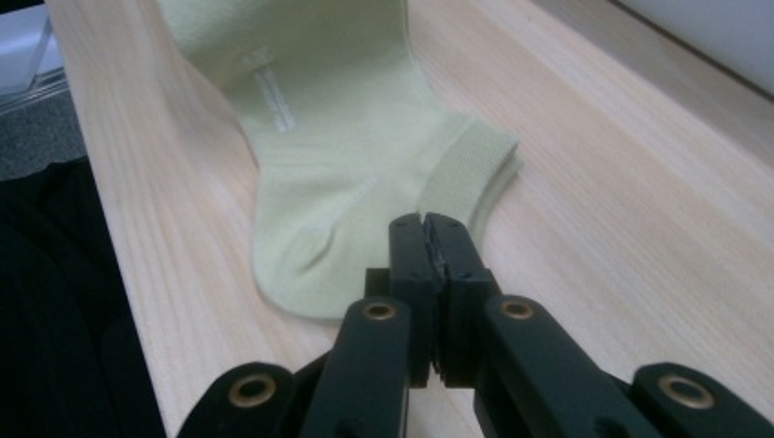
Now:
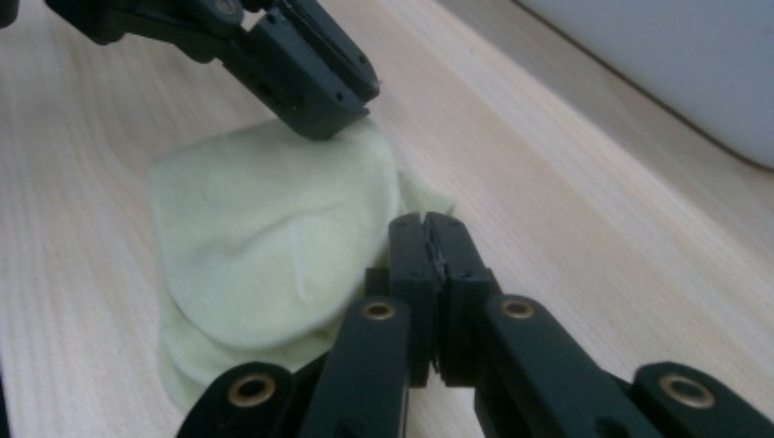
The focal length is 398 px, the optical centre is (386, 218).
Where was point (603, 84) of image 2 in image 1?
[657, 48]
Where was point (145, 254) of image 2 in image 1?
[238, 189]
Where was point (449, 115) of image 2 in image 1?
[511, 74]
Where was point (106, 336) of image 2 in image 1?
[210, 256]
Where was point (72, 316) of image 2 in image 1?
[178, 239]
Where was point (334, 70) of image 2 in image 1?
moved
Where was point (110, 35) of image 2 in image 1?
moved
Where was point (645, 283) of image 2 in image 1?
[707, 221]
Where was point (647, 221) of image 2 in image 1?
[706, 168]
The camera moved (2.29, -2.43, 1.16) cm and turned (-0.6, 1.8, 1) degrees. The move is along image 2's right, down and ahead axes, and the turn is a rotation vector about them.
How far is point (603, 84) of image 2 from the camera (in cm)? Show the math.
Same point in image 1: (657, 48)
Lens distortion: small
With the camera's turn undone = (657, 48) rotated by (0.6, -1.8, -1) degrees = (637, 42)
Shift in y = 42 − 84 = -42 px
Pixels from centre = 42 − 218 = -176 px
Depth = (focal length × move down − pixels from centre × move ahead) ÷ shift = (398 × (-2.43) − (-176) × 1.16) ÷ (-42) = (-967.14 − (-204.16)) ÷ (-42) = -762.98 ÷ (-42) = 18.2 cm
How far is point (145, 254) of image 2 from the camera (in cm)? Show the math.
Same point in image 1: (238, 189)
Lens distortion: small
With the camera's turn undone = (238, 189) rotated by (0.6, -1.8, -1) degrees = (223, 187)
Shift in x = 223 − 145 = 78 px
Pixels from centre = 223 − 386 = -163 px
Depth = (focal length × move right − pixels from centre × move ahead) ÷ shift = (398 × 2.29 − (-163) × 1.16) ÷ 78 = (911.42 − (-189.08)) ÷ 78 = 1100.5 ÷ 78 = 14.1 cm
